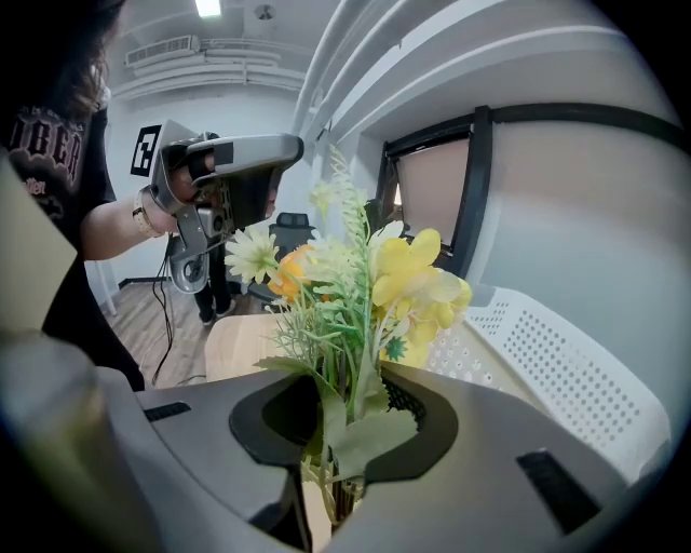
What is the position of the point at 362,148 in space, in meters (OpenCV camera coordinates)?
(0.139, -1.166, 1.236)

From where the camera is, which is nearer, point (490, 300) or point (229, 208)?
point (229, 208)

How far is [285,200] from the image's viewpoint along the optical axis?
2041 millimetres

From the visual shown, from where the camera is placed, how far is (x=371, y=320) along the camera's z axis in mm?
96

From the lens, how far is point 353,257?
0.102 m

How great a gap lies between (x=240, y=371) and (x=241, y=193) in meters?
0.311

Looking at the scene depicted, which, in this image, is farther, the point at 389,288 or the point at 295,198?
the point at 295,198

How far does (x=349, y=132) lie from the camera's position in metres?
1.362

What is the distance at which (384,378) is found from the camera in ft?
0.261

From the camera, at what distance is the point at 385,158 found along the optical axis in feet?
4.234

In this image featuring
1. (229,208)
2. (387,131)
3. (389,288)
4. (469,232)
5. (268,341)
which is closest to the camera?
(389,288)

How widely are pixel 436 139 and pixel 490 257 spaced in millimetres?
828

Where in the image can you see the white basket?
[539,356]

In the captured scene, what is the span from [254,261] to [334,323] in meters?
0.072

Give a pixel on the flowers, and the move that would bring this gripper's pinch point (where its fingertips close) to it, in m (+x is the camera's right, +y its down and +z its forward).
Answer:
[361,287], offset (0.016, -0.047, -0.009)

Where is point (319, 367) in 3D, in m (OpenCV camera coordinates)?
(-0.017, 0.055, 0.093)

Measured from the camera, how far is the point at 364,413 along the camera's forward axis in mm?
79

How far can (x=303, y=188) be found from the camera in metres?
2.076

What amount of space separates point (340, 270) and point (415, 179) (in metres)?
1.501
